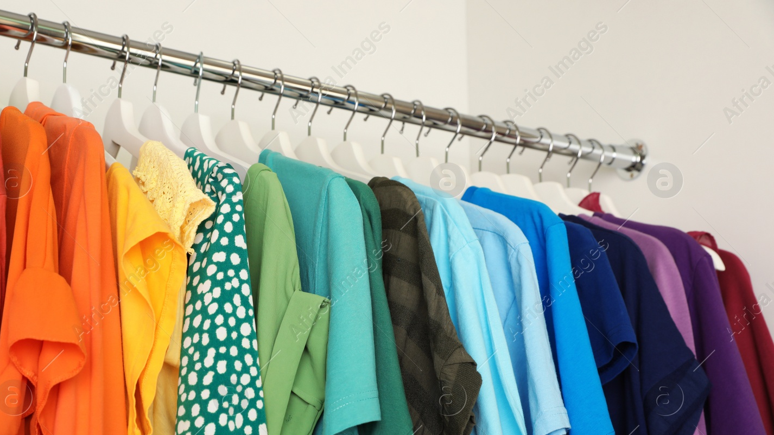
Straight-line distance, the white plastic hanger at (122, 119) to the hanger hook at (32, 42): ten centimetres.
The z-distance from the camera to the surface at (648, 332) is eighty-seven centimetres.
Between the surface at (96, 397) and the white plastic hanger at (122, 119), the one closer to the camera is the surface at (96, 397).
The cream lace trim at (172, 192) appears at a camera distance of seventy-seven centimetres.
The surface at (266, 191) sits eighty-one centimetres from the camera.
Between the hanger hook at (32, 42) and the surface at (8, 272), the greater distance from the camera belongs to the hanger hook at (32, 42).
